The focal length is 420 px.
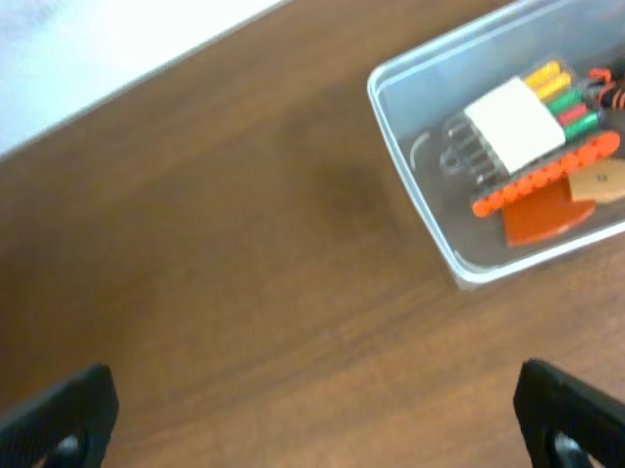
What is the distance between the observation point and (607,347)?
0.318 metres

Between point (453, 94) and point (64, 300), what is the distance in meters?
0.457

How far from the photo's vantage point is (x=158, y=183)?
0.482 m

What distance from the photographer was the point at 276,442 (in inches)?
14.23

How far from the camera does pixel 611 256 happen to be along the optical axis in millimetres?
336

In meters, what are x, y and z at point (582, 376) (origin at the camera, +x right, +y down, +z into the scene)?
(0.206, 0.109, 0.316)

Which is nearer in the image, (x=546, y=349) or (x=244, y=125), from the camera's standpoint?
(x=546, y=349)

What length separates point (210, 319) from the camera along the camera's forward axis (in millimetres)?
414

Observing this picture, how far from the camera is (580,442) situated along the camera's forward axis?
0.239ft

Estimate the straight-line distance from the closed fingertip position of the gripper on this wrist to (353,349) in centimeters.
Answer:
28.3

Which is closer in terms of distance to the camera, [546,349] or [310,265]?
[546,349]

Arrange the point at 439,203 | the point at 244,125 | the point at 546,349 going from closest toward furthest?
1. the point at 546,349
2. the point at 439,203
3. the point at 244,125

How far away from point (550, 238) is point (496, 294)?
2.59 inches

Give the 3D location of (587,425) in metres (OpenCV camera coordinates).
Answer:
(0.047, 0.033, 0.071)

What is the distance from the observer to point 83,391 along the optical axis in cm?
8.4

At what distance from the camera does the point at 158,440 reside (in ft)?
1.281

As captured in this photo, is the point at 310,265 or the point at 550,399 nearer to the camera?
the point at 550,399

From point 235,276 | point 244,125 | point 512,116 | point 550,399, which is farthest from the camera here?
point 244,125

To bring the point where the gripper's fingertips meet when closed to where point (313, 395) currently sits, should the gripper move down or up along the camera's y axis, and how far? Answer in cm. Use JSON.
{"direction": "down", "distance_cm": 10.6}

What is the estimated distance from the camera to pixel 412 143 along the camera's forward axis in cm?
40.8

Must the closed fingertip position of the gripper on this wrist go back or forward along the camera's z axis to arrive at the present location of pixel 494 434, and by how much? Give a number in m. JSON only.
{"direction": "forward", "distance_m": 0.225}

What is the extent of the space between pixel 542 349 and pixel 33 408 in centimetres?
35.0

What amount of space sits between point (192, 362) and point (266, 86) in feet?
1.011

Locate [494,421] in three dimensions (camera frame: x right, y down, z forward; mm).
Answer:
(141, 146, 323)

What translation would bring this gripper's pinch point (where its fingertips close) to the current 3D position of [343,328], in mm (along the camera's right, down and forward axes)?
(27, 50, 281)

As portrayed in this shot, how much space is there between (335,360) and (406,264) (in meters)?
0.106

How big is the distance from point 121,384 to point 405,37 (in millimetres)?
465
